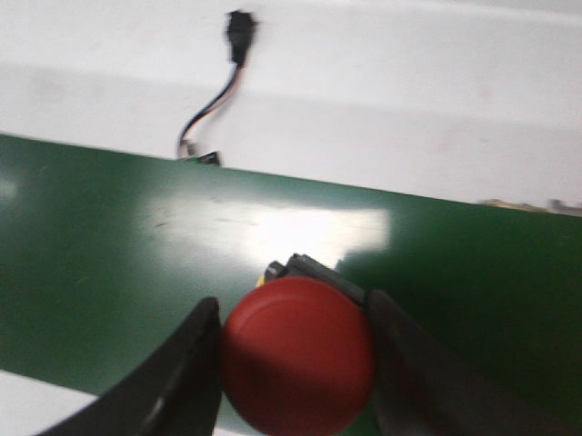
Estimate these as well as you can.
pixel <446, 338> vs pixel <445, 353> nearer	pixel <445, 353>
camera range to pixel <297, 268>	13 centimeters
which farther pixel <525, 323> or pixel <90, 156>	pixel <90, 156>
spatial distance pixel <445, 353> to pixel <297, 268>	6 centimeters
estimated depth of pixel <470, 293>	23 centimeters
depth reading for pixel <94, 319>	27 centimeters
spatial distance pixel <446, 338> to pixel <90, 156>	24 centimeters
